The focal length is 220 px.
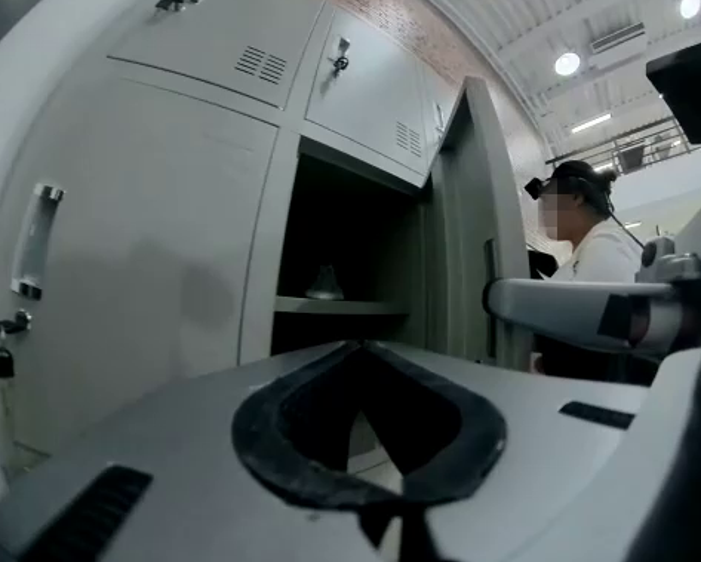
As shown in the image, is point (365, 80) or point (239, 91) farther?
point (365, 80)

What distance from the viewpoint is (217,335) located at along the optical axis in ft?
0.650

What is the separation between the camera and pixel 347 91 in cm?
28.8

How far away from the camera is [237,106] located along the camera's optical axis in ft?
0.660

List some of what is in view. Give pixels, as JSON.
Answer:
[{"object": "shelf", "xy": [334, 304]}]

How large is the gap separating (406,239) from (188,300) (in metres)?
0.354

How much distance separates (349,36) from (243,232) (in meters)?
0.466

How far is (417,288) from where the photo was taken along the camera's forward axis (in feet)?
1.254

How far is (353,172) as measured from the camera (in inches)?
12.45

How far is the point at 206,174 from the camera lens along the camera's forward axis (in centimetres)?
19.0

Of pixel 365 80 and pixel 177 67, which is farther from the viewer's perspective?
pixel 365 80

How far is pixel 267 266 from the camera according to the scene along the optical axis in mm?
226

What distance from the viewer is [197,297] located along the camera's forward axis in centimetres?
19.0

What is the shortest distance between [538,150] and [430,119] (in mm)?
5293

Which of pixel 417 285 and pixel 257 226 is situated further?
pixel 417 285

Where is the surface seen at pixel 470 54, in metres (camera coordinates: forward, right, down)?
(1.903, 1.718, -3.122)

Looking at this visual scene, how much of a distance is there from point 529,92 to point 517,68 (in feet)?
2.568

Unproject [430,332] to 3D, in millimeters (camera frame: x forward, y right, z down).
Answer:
(355, 129, 87)
